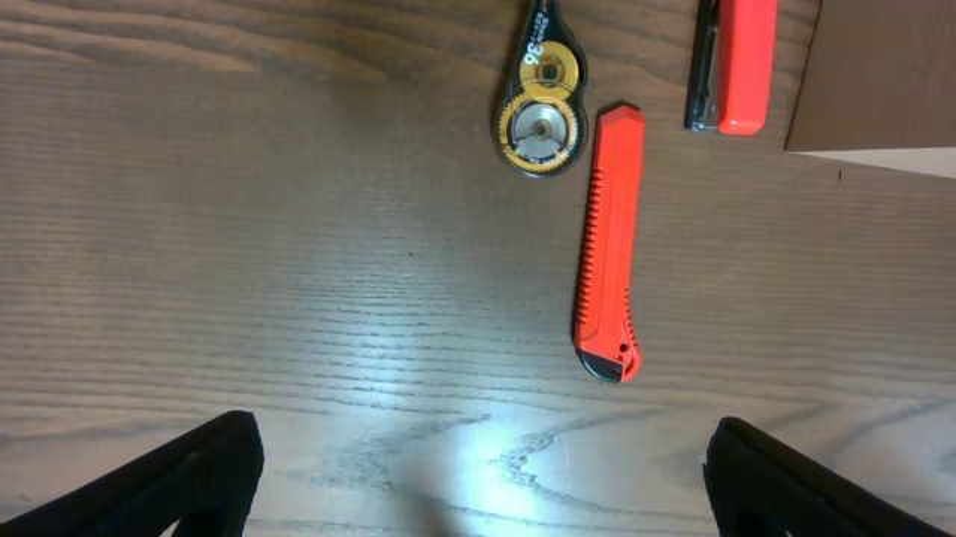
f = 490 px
L/R offset from the gripper to the stapler @ (732,64) ... right 11.4 cm
required lateral move for the red utility knife @ (605,342) ... right
forward distance from the jaw tips along the tool axis to the stapler @ (732,64) ... 16.5 cm
the red utility knife @ (605,342) offset from the fingertips along pointing direction ... 15.0 cm
Vertical TCP aim correction toward the stapler @ (732,64) (wrist cam) ... up
